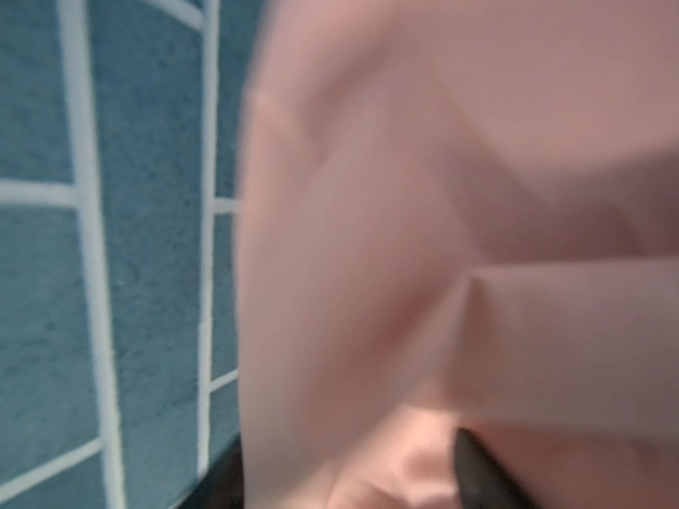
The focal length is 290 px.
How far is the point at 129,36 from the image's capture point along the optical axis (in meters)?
0.10

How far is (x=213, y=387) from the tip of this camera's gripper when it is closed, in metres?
0.10

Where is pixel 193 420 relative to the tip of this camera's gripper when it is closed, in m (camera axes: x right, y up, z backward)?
(-0.083, -0.027, -0.064)

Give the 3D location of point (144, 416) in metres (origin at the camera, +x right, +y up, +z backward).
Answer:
(-0.091, -0.070, -0.132)

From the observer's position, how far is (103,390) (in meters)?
0.12

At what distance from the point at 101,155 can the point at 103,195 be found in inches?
0.48

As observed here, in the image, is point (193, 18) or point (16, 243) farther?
point (193, 18)

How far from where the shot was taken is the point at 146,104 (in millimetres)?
111

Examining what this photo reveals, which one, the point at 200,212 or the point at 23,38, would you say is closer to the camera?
the point at 23,38

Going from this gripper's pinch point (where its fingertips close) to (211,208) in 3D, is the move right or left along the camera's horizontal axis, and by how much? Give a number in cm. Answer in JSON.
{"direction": "left", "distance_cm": 6.2}

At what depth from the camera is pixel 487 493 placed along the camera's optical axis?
0.206 ft

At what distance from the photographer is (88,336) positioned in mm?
110

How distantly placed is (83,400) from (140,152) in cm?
9.2

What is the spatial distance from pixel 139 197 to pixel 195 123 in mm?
36

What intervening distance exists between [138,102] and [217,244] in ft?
0.19

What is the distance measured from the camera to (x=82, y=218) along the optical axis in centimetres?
10.2

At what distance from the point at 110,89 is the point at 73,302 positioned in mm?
70

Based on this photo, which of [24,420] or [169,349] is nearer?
[24,420]

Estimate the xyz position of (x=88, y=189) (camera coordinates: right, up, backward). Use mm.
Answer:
(-85, 20, -102)

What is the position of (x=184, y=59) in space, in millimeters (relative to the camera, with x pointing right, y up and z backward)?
(-59, 69, -117)

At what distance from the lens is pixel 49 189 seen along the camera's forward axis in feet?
0.31

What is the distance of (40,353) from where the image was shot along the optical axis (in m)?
0.10

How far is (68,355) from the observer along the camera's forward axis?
106 mm

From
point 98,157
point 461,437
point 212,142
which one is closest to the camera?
point 461,437

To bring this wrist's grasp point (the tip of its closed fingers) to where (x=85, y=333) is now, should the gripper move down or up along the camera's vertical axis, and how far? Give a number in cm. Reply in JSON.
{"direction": "up", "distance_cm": 3.0}

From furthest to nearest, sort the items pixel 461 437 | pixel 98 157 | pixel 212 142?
pixel 212 142 → pixel 98 157 → pixel 461 437

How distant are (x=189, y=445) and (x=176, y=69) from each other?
0.558ft
